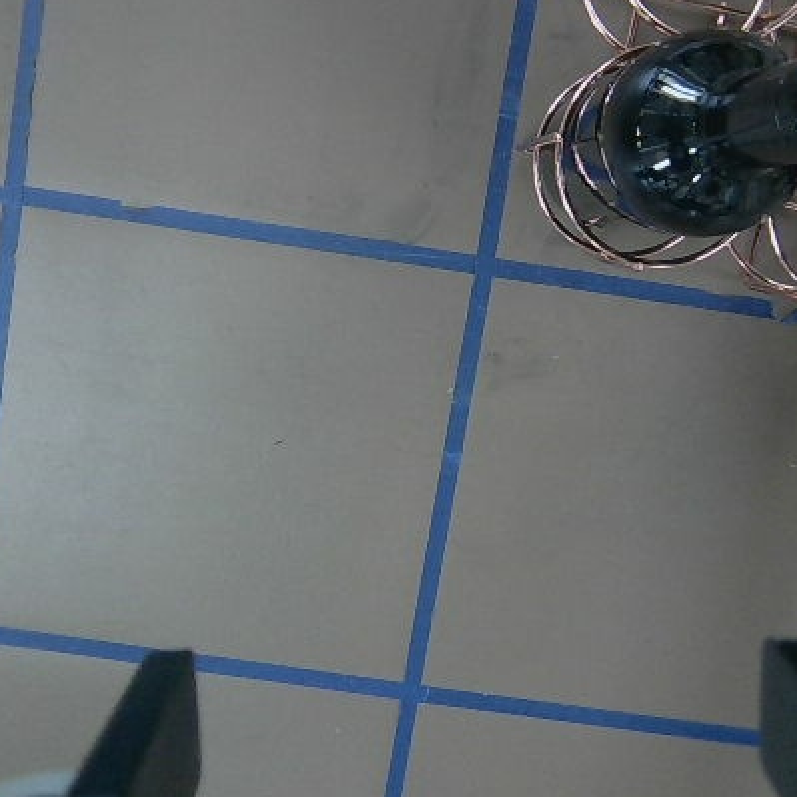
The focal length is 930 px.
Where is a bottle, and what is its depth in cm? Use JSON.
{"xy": [704, 134], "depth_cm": 30.0}
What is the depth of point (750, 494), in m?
0.497
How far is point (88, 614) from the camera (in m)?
0.502
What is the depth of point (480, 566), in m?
0.500
